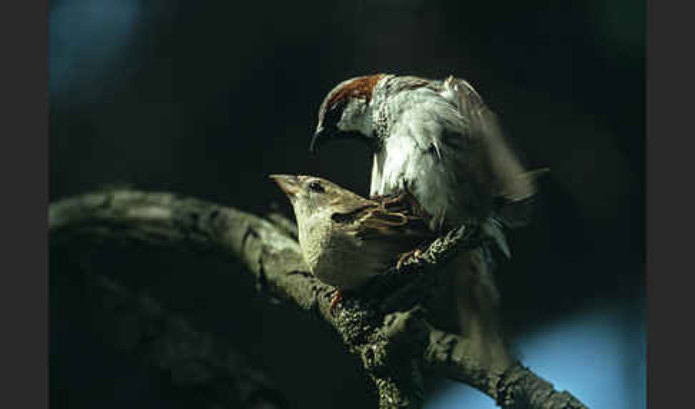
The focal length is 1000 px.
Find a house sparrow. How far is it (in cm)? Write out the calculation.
Location: (439, 172)
Edge pixels: (382, 75), (508, 363)
Size in the image = sqrt((508 - 382)**2 + (363 - 75)**2) = 314 px
Physical size ~ 10.8 cm
Depth = focal length * physical size / size in the image = 1000 * 10.8 / 314 = 34.4 cm
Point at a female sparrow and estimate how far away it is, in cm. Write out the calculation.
Location: (351, 230)
Edge pixels: (270, 176), (408, 250)
Size in the image = sqrt((408 - 270)**2 + (250 - 176)**2) = 157 px
Physical size ~ 5.3 cm
Depth = focal length * physical size / size in the image = 1000 * 5.3 / 157 = 33.8 cm
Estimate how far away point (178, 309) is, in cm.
43.8
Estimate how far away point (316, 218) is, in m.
0.35
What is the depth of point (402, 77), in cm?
35.9
